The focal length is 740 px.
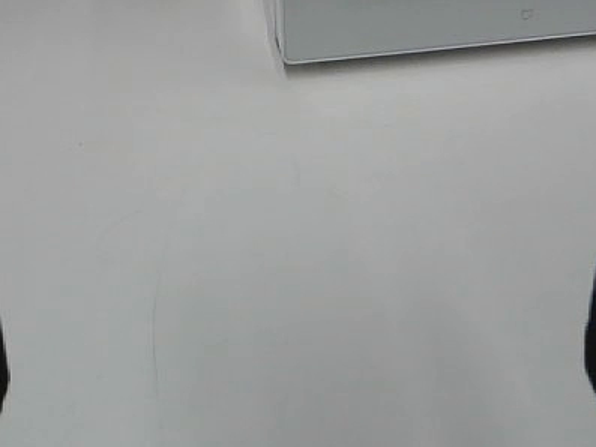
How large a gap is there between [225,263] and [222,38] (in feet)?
0.70

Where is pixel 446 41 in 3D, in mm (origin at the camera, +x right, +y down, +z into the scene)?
(107, -131, 525)

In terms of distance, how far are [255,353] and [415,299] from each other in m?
0.09

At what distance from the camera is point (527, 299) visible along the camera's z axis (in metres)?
0.41

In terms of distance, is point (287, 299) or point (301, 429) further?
point (287, 299)

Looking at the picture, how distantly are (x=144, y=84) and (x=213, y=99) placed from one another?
0.178 ft

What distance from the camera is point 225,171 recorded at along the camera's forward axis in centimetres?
47.9

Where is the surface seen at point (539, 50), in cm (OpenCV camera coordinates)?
(18.0, -12.9, 54.5)

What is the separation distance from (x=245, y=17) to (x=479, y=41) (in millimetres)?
185

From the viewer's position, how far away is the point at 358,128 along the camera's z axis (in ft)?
1.64

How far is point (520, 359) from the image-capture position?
0.39 metres

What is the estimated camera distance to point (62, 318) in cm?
41.5

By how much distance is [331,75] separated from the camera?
535 millimetres

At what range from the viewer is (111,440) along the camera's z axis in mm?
372

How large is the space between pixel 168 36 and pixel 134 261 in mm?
214

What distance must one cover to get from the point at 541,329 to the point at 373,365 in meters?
0.09

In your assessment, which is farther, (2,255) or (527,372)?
(2,255)

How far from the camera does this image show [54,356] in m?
0.40

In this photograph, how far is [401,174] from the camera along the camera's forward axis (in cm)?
47.3

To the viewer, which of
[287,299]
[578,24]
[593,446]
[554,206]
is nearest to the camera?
[593,446]

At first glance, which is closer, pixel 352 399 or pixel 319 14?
pixel 352 399

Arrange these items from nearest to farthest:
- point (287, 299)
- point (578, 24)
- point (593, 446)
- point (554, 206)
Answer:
point (593, 446)
point (287, 299)
point (554, 206)
point (578, 24)

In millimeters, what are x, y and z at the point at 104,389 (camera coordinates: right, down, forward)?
(-99, 84, 388)
